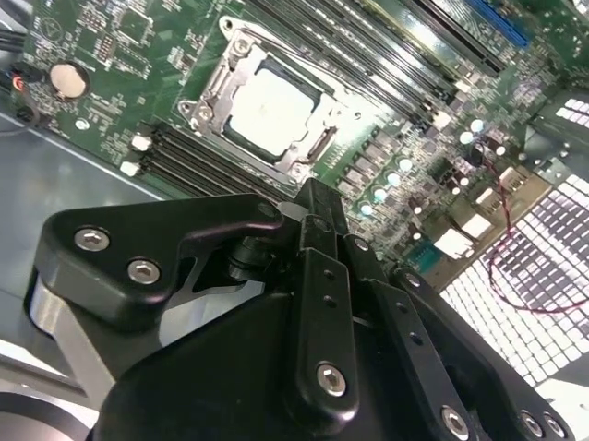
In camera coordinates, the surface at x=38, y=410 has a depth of 282 millimeters.
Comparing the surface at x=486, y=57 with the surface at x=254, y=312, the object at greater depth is the surface at x=486, y=57.
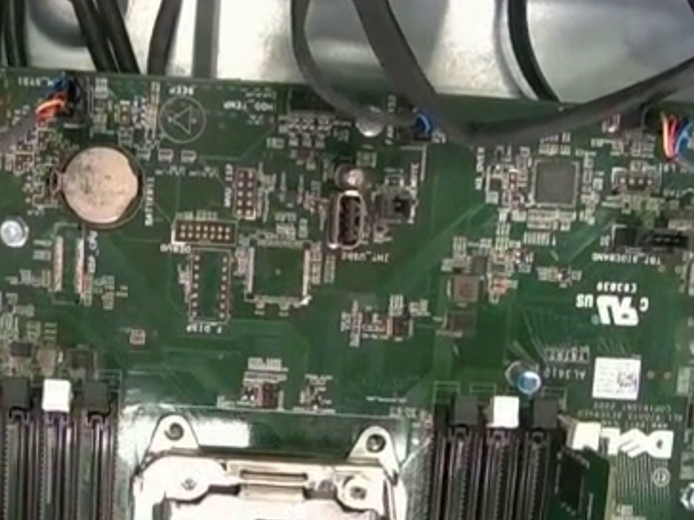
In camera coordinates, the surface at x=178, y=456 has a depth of 202 millimeters.
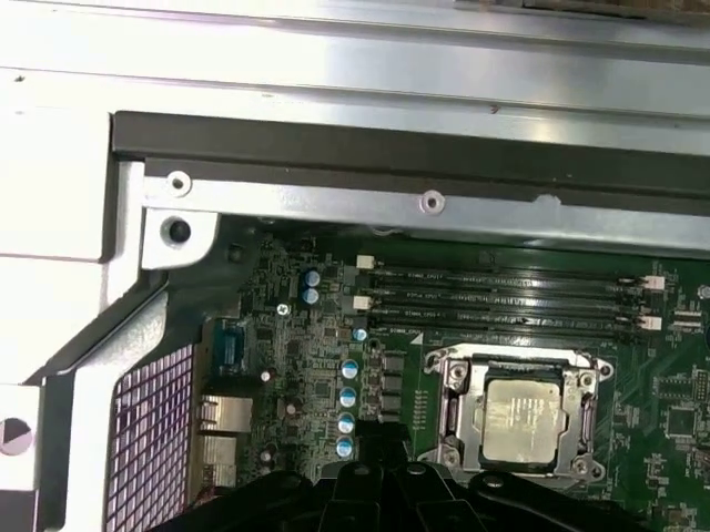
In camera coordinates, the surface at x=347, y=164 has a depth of 86 millimeters.
